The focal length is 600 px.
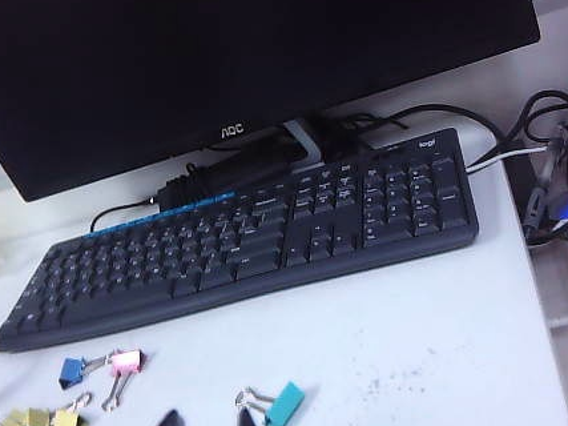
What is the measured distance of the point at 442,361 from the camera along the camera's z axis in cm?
35.7

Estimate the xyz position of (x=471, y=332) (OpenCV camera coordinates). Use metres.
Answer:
(0.111, 0.070, 0.367)

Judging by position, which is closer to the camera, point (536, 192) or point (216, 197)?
point (536, 192)

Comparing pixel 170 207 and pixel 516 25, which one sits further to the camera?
pixel 170 207

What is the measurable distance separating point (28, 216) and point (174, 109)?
35.0cm

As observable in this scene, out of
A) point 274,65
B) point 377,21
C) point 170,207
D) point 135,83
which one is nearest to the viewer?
point 377,21

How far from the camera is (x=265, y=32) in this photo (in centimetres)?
51.5

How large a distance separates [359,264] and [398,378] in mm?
108

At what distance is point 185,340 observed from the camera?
0.47 meters

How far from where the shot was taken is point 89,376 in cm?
48.5

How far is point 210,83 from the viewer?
55.0 centimetres

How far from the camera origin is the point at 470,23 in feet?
1.57

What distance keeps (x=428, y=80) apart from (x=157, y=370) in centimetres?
38.0

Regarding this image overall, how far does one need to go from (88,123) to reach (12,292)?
0.22 m

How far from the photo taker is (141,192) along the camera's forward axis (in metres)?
0.75

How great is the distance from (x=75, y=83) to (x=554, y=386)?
479mm

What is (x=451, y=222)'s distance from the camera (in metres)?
0.43

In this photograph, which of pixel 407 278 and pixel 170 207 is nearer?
pixel 407 278

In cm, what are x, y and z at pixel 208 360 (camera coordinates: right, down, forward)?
(-5.5, 10.6, 44.3)

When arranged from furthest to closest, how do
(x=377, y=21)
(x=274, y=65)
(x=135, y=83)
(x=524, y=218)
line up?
1. (x=135, y=83)
2. (x=274, y=65)
3. (x=377, y=21)
4. (x=524, y=218)

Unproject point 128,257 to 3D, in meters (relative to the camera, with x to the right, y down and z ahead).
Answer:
(-0.148, 0.042, 0.573)

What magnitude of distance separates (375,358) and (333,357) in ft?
0.10

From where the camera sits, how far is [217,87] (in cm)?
55.1
